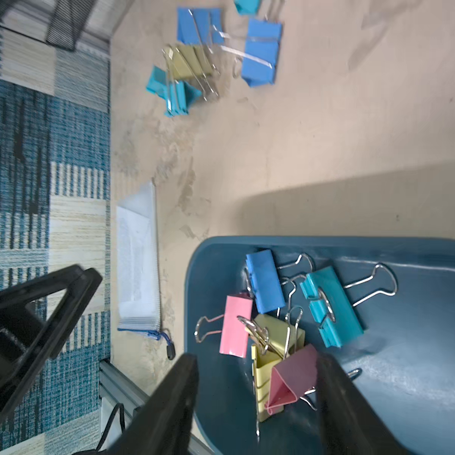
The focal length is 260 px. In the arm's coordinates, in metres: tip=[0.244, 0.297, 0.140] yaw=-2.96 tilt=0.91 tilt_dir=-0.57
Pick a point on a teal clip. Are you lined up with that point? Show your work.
Teal clip: pixel (332, 311)
Where the gripper would land if it went straight down: (377, 315)
Gap right in the picture ≈ -0.022 m
Gap up in the picture ≈ 0.002 m
Picture right, in the arm's axes = (cos(yaw), sin(yaw)) = (cos(-2.96), sin(-2.96)) = (-0.984, -0.181)
Picture up, in the arm's axes = (-sin(yaw), cos(yaw)) = (0.181, -0.984)
Move = gap right * picture right + gap up * picture up = -0.022 * (-0.984, -0.181) + 0.002 * (0.181, -0.984) = (0.022, 0.002) m
Goal = tip + move = (0.244, 0.297) + (0.022, 0.002) = (0.266, 0.299) m
Length of the move = sqrt(0.022^2 + 0.002^2) = 0.022 m
Lined up (within 0.02 m)? 0.022 >= 0.02, so no
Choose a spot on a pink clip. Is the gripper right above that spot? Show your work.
Pink clip: pixel (294, 372)
Where the gripper would land if it went straight down: (377, 315)
Gap right in the picture ≈ -0.047 m
Gap up in the picture ≈ -0.040 m
Picture right, in the arm's axes = (cos(yaw), sin(yaw)) = (cos(-2.96), sin(-2.96)) = (-0.984, -0.181)
Picture up, in the arm's axes = (-sin(yaw), cos(yaw)) = (0.181, -0.984)
Move = gap right * picture right + gap up * picture up = -0.047 * (-0.984, -0.181) + (-0.040) * (0.181, -0.984) = (0.039, 0.048) m
Goal = tip + move = (0.244, 0.297) + (0.039, 0.048) = (0.283, 0.345) m
Length of the move = sqrt(0.039^2 + 0.048^2) = 0.062 m
Lined up (within 0.02 m)? 0.062 >= 0.02, so no
